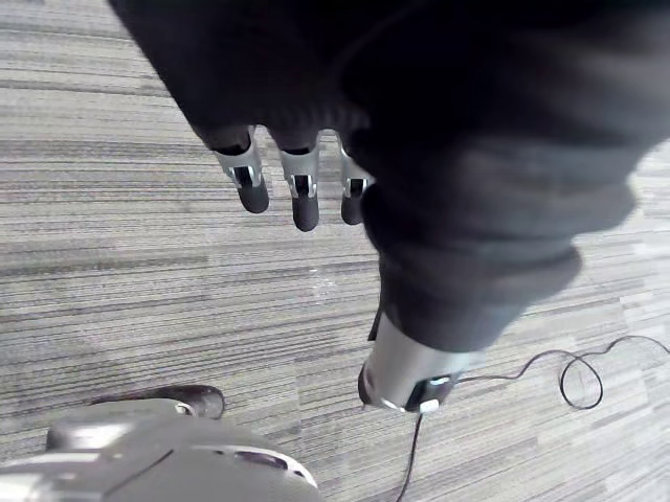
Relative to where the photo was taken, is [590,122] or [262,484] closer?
[590,122]

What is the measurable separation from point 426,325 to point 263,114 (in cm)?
7.4

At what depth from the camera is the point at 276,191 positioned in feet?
2.008

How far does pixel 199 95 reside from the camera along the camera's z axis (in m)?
0.086

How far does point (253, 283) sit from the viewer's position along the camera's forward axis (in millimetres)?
573

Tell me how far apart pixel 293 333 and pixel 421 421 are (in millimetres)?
321

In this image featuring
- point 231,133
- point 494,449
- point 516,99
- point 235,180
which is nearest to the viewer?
point 516,99

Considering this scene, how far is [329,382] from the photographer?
57.6cm

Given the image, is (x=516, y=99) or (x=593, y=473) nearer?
(x=516, y=99)

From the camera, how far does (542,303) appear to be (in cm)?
79.9

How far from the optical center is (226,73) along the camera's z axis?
7.8cm

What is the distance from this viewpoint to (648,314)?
0.917 m

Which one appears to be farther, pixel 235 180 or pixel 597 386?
pixel 597 386

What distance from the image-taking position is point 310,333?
57.7cm

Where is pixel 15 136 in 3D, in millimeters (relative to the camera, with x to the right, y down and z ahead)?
(-525, -198, 496)

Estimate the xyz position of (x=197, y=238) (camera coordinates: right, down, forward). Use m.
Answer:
(-0.263, -0.040, 0.563)

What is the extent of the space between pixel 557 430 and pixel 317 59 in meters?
0.963

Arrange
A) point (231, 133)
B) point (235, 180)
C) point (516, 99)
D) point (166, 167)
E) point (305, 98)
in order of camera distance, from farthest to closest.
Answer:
point (166, 167) > point (235, 180) > point (231, 133) > point (305, 98) > point (516, 99)

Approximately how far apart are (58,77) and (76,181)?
0.607 feet

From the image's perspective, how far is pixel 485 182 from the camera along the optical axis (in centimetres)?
5.9

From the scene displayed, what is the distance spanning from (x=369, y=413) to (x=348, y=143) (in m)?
0.609

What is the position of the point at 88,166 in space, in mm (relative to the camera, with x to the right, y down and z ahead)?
(-426, -156, 524)

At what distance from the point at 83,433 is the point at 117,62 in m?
0.616
